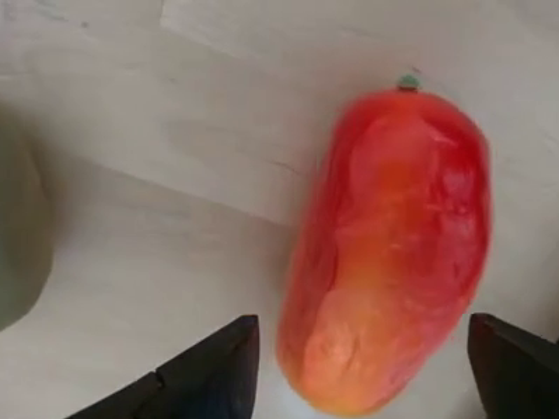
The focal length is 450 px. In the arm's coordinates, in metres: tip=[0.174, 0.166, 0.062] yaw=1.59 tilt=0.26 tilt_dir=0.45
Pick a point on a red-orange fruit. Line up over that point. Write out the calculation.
Red-orange fruit: pixel (387, 252)
Spot straight below the gripper: (349, 287)
Error right in the image ~ 0.009 m
Error up in the image ~ 0.011 m
Image right, in the arm's axes = (cos(yaw), sin(yaw)) = (cos(1.59), sin(1.59)) = (-0.019, 1.000)
Image up, in the arm's axes = (-sin(yaw), cos(yaw)) = (-1.000, -0.019)
Move = error right * image right + error up * image up = 0.009 * (-0.019, 1.000) + 0.011 * (-1.000, -0.019) = (-0.011, 0.009) m
Goal = tip + move = (0.174, 0.166) + (-0.011, 0.009) = (0.163, 0.175) m
Length of the move = sqrt((-0.011)**2 + 0.009**2) = 0.014 m
Lined up before the move (within 0.02 m)? 0.014 < 0.02, so yes
